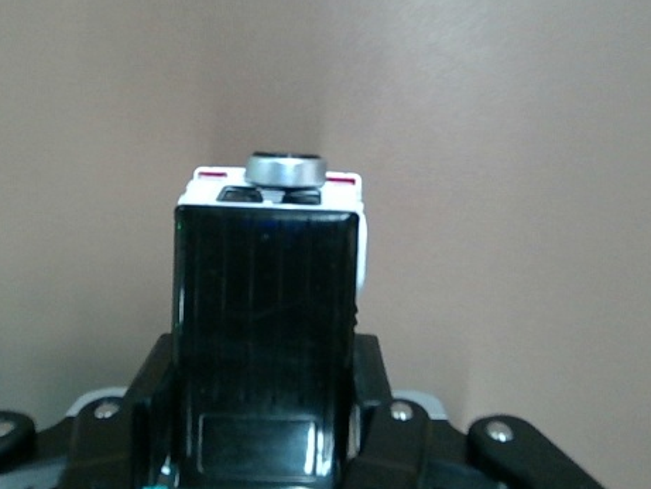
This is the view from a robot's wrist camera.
Could you tell me how long the silver spare wheel @ 287,168 is in the real world? Answer in cm.
1.9 cm

Please estimate how far the silver spare wheel @ 287,168 lies from the black roof panel @ 266,298. Answer in cm.
3.0 cm

Looking at this photo, what's the depth of the silver spare wheel @ 287,168? Answer in cm.
13.0 cm

